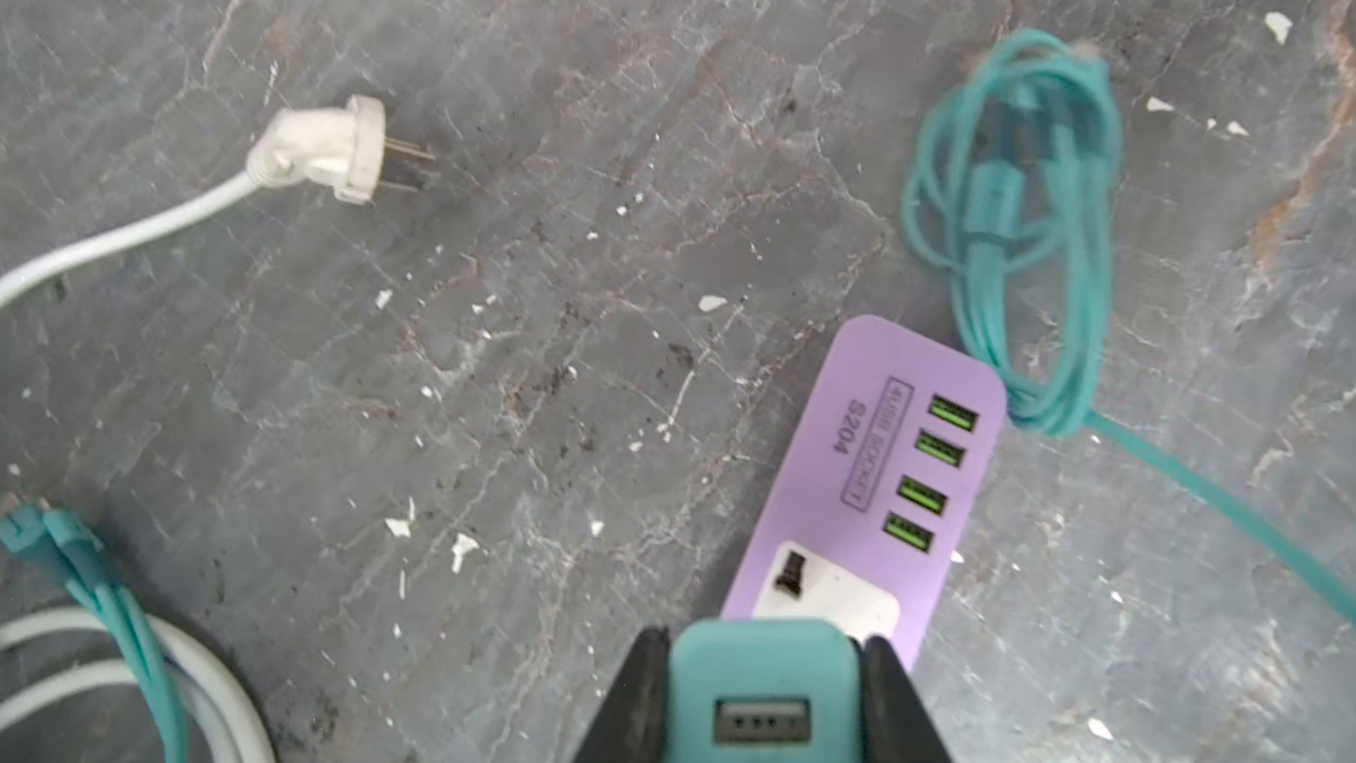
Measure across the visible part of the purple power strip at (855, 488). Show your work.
Real size ≈ 4.9 cm
Edges: (784, 460), (961, 530)
Apparent size = sqrt((961 - 784)^2 + (530 - 460)^2) = 190 px
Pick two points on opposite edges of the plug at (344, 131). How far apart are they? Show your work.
Real size ≈ 3.1 cm
Edges: (333, 190), (352, 96)
Apparent size = sqrt((352 - 333)^2 + (190 - 96)^2) = 96 px
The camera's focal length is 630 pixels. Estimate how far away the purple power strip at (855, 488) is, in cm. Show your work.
Depth = focal length * real size / apparent size = 630 * 4.9 / 190 = 16.2 cm
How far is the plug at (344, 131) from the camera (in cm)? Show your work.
Depth = focal length * real size / apparent size = 630 * 3.1 / 96 = 20.3 cm
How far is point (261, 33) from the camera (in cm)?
26.6
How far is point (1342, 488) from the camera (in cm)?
18.1
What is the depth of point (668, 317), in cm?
21.7
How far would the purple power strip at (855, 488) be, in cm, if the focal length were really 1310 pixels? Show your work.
Depth = focal length * real size / apparent size = 1310 * 4.9 / 190 = 33.8 cm
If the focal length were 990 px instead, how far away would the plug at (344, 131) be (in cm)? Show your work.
Depth = focal length * real size / apparent size = 990 * 3.1 / 96 = 32.0 cm
